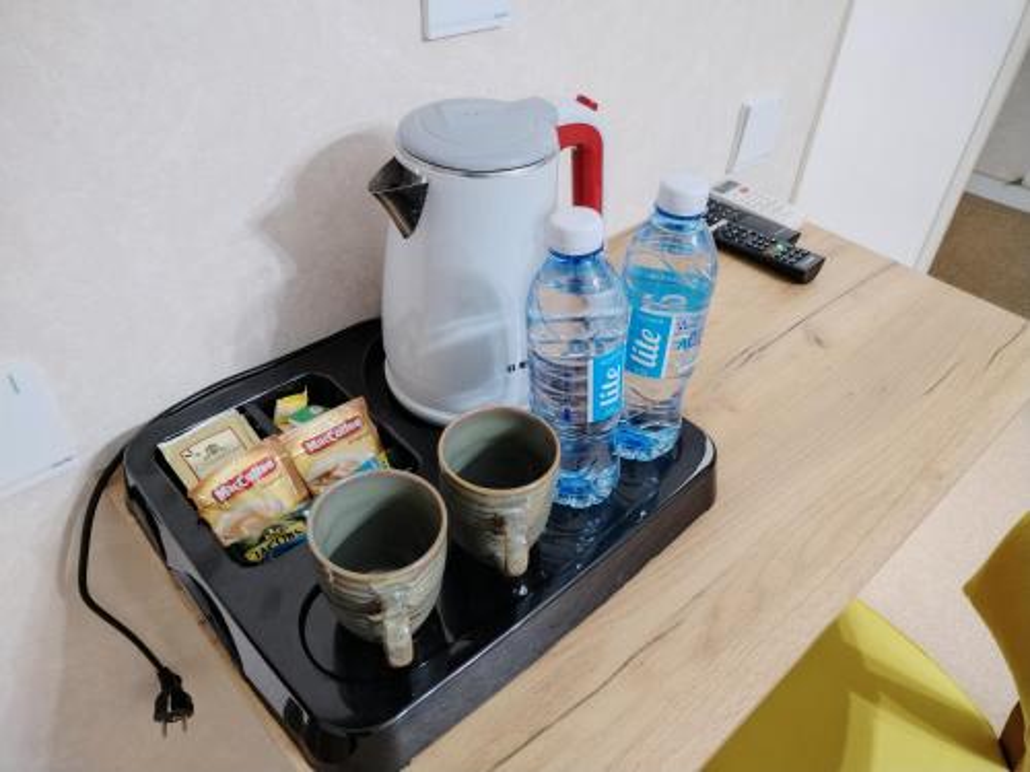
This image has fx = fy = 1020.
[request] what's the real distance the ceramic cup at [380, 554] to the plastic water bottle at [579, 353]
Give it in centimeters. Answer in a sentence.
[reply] Taking depth into account, the ceramic cup at [380, 554] and the plastic water bottle at [579, 353] are 18.4 centimeters apart.
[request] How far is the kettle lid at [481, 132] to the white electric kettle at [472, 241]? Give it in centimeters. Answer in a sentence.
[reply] Measured in 3D, the distance from the kettle lid at [481, 132] to the white electric kettle at [472, 241] is 7.2 centimeters.
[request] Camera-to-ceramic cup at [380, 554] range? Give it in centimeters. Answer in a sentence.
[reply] In this image, the depth of the ceramic cup at [380, 554] is roughly 64.3 centimeters.
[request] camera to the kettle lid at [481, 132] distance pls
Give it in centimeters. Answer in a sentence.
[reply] Relative to the camera, the kettle lid at [481, 132] sits at a depth of 67.3 centimeters.
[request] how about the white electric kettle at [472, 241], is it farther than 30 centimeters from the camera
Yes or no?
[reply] yes
